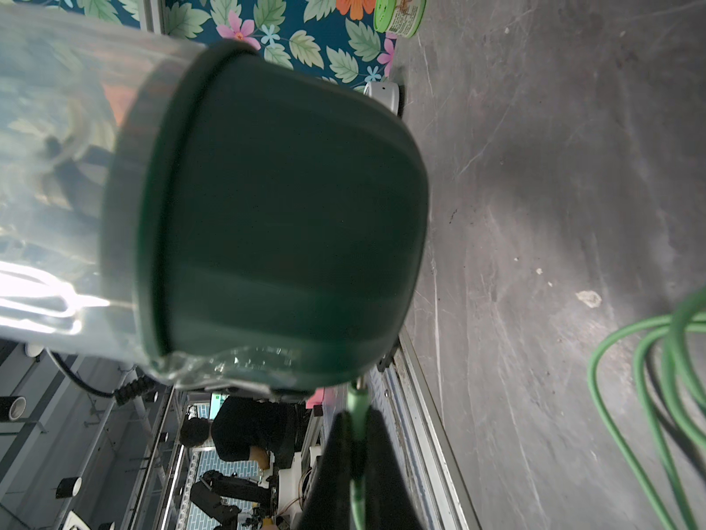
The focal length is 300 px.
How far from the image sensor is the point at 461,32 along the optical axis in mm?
316

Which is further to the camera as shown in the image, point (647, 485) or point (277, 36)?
point (277, 36)

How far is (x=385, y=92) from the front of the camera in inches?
17.25

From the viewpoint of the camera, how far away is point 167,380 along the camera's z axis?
0.07 meters

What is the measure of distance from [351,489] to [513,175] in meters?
0.23

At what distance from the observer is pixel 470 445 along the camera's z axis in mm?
259

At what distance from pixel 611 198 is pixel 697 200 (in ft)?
0.11

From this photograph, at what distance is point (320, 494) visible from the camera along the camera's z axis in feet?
0.22

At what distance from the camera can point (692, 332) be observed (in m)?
0.13

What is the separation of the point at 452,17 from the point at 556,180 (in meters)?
0.25

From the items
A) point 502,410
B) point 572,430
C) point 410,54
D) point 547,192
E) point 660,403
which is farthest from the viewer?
point 410,54

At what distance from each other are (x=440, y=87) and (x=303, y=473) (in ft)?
3.27

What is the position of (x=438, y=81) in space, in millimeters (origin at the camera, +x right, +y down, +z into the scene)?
(103, -206, 356)

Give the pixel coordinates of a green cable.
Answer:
(669, 357)

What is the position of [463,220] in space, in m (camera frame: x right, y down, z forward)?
(0.107, -0.040, 0.287)

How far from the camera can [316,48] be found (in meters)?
0.53

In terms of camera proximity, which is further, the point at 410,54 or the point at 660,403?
the point at 410,54

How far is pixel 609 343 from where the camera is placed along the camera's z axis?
16.1 cm
